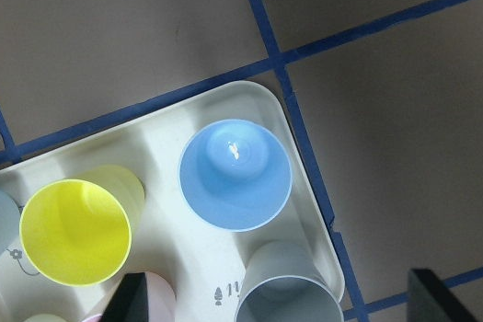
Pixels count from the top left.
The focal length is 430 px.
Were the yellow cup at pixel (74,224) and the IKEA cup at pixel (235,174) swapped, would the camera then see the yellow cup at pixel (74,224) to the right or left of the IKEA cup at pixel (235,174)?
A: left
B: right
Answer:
B
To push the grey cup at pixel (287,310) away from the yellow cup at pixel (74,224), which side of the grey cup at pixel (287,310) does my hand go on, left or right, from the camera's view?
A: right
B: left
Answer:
B
